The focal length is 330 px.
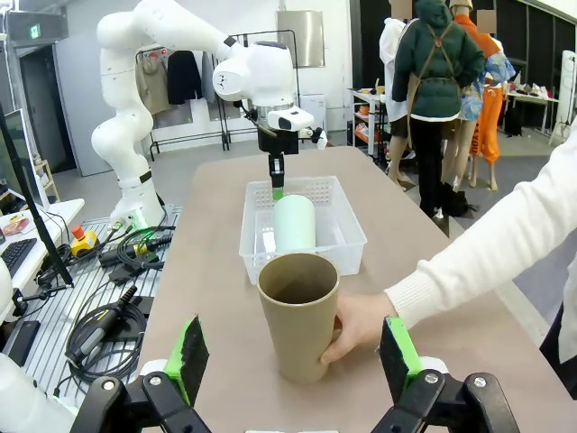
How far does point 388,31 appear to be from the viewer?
1.96 meters

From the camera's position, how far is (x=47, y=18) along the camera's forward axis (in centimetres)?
264.8

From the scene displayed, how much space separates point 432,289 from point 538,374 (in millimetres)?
230

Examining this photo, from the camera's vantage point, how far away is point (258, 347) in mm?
448

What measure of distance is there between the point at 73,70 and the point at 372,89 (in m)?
3.51

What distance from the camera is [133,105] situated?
861mm

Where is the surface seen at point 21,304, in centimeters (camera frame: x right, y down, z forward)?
(-75.7, 22.0, 67.0)

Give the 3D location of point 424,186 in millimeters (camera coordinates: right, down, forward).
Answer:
(918, -274, 2143)

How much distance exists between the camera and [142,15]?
61.1 centimetres

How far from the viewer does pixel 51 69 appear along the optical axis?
3592 millimetres

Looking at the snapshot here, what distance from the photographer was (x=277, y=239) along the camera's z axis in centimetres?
57.9

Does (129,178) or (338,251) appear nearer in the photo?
(338,251)

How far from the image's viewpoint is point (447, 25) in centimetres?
152.4

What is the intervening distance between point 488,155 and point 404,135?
2.884 feet

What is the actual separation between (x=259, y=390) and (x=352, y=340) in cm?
14.1

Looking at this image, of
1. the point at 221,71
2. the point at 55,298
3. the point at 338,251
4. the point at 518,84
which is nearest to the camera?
the point at 338,251

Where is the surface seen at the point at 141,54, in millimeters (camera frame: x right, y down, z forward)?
(-1819, -2058, 3275)

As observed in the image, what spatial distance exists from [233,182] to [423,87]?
1448 mm

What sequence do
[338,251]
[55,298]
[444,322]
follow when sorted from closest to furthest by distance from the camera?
[444,322], [338,251], [55,298]

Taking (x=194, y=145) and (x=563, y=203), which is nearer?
(x=563, y=203)

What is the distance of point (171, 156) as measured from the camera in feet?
12.56

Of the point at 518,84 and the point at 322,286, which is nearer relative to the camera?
the point at 322,286

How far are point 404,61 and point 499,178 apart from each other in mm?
1859
